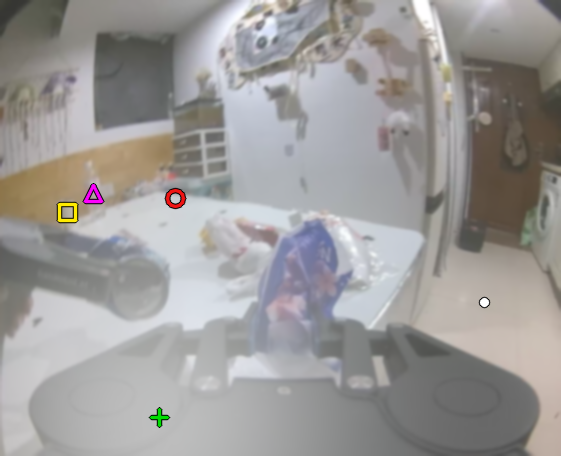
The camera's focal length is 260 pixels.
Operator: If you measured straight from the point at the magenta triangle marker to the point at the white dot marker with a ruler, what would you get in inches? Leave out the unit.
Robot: 84.1
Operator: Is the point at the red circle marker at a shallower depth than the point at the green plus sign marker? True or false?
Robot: false
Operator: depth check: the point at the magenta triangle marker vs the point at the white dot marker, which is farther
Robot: point at the white dot marker
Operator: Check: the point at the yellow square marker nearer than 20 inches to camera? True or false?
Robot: false
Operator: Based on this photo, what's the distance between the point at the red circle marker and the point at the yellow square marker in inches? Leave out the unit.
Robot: 18.3
